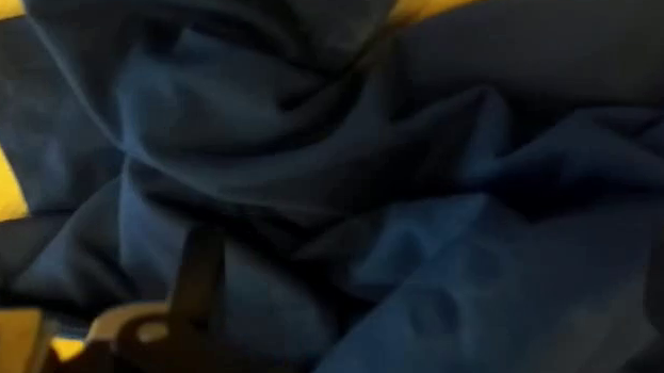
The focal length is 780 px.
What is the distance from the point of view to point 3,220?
32.9cm

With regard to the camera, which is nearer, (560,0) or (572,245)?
(572,245)

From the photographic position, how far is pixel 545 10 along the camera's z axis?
265mm

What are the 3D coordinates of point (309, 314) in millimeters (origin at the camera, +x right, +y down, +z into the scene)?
(-8, 45, 276)

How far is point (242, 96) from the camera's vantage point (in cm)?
24.4

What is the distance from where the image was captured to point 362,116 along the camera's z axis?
254 millimetres

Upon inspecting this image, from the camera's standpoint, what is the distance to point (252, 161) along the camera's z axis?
0.828 ft

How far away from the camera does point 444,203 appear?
0.246 metres

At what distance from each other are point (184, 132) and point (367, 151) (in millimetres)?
60

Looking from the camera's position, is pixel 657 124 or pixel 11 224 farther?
pixel 11 224

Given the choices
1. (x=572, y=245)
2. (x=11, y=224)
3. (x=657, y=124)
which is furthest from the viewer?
(x=11, y=224)

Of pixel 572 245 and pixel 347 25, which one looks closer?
pixel 572 245

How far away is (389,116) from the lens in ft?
0.849

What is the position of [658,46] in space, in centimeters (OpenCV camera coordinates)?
(10.8, -4.7, 26.3)

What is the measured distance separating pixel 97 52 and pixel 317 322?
0.389ft

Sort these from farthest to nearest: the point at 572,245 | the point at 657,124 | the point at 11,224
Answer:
the point at 11,224 → the point at 657,124 → the point at 572,245

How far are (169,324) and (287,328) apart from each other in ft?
0.553

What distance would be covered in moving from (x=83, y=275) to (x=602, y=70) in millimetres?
204

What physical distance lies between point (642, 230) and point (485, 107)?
0.066 meters

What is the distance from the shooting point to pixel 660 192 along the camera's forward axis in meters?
0.238

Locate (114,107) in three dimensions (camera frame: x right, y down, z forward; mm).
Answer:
(-72, -26, 254)

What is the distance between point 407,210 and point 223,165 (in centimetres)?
6.2

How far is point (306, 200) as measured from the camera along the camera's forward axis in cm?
26.5
